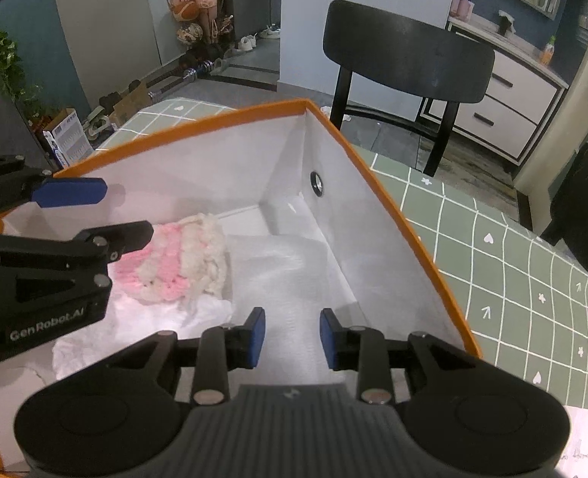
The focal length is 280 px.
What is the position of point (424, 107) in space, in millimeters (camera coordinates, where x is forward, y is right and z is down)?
(1493, 804, -816)

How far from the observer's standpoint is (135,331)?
0.184m

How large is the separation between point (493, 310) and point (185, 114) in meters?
0.480

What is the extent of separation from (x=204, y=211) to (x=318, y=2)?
1598mm

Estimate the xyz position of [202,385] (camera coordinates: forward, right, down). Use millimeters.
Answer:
(59, -22, 35)

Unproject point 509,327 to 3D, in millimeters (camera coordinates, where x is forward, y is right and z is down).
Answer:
(224, 226, 91)

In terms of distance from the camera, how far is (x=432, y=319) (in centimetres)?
13.6

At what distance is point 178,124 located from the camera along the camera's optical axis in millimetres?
368

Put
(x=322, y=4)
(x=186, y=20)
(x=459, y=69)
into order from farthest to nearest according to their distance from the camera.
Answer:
(x=186, y=20), (x=322, y=4), (x=459, y=69)

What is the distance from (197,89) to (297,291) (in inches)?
82.35

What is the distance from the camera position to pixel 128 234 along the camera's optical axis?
0.136m

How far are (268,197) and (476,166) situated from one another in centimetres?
172.6

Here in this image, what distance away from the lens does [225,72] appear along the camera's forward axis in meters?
1.990

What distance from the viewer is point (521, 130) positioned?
3.979ft

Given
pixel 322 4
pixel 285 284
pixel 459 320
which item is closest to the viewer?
pixel 459 320

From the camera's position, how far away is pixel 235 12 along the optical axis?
1950mm

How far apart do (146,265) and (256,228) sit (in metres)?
0.113

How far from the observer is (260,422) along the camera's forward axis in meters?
0.047

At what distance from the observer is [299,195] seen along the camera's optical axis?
0.956 ft

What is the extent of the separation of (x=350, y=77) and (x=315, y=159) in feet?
1.805

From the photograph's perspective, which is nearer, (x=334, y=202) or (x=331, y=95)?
(x=334, y=202)

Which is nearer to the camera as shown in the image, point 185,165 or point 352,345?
point 352,345

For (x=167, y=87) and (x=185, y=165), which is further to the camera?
(x=167, y=87)
